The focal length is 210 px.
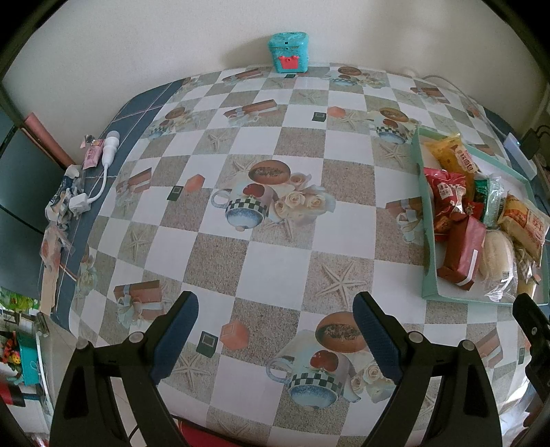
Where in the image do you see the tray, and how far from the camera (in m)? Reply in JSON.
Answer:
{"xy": [428, 219], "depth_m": 0.181}

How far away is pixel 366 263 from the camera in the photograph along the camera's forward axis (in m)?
0.199

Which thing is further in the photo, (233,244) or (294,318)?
(233,244)

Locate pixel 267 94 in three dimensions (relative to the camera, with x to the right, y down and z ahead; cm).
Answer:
(-1.2, -26.7, 33.4)

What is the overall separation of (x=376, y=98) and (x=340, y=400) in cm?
45.0

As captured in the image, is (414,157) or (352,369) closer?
(352,369)

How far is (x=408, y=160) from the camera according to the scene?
237 millimetres

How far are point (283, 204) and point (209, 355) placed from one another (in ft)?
0.599

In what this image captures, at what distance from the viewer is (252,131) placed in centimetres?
29.5

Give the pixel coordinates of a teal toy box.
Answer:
(288, 51)

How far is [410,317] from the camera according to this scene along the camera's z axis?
0.169m

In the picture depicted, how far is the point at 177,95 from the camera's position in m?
0.409

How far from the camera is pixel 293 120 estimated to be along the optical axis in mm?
292

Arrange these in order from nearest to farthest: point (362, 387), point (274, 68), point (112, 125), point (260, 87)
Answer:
point (362, 387)
point (260, 87)
point (274, 68)
point (112, 125)

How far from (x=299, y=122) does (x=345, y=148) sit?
87mm

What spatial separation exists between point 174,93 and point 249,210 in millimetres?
456

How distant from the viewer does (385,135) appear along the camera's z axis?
0.257 m

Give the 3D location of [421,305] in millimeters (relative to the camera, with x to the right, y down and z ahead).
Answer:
(152, 71, 171)

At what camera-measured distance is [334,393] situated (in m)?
0.153
